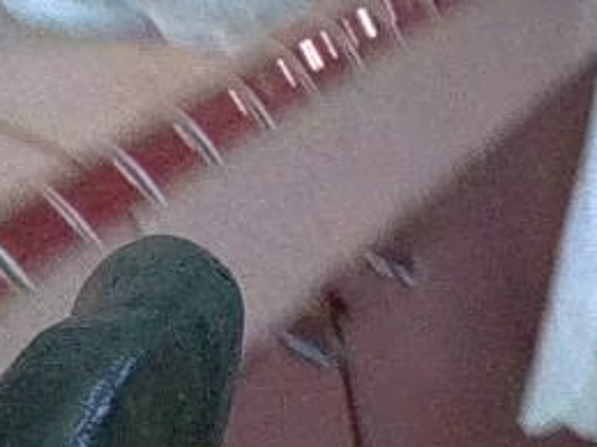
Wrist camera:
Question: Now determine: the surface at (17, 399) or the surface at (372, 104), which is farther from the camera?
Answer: the surface at (372, 104)

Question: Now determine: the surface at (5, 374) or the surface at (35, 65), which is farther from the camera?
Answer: the surface at (35, 65)

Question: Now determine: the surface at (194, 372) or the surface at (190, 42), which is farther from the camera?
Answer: the surface at (190, 42)

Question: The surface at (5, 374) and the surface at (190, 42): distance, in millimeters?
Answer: 235 mm

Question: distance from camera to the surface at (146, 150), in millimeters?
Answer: 268 mm

